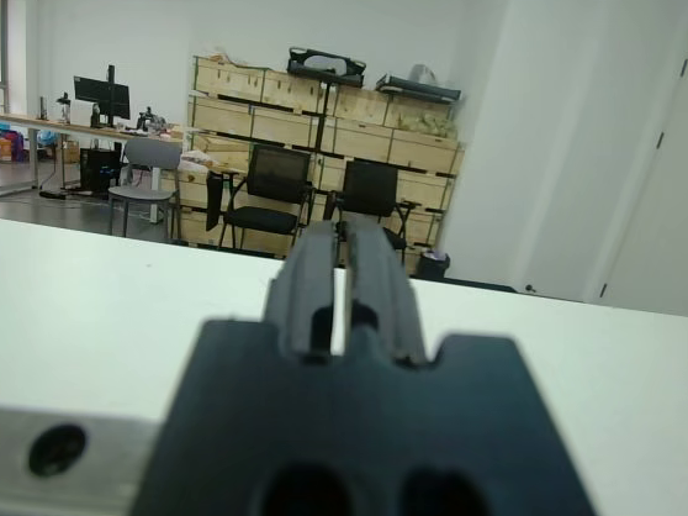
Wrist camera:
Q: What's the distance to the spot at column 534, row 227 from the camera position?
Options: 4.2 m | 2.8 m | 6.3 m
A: 2.8 m
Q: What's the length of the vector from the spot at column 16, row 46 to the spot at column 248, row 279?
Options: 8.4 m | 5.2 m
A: 5.2 m
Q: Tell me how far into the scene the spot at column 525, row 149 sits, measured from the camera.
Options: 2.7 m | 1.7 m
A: 2.7 m
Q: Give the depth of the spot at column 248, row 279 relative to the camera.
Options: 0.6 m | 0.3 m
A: 0.6 m
